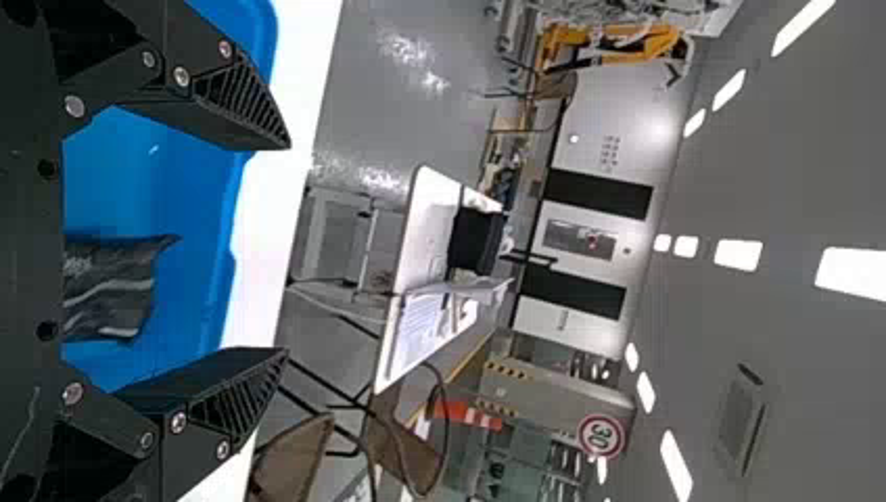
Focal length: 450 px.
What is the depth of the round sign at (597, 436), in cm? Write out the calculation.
True size ≈ 45.2 cm
Opposite edges: (579, 436), (623, 436)
Size in pixels = 623 − 579 = 44 px
Depth = focal length × true size / size in pixels = 450 × 45.2 / 44 = 462.3 cm
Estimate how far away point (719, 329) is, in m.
4.559
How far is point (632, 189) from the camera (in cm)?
883.6
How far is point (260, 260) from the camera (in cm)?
53.4
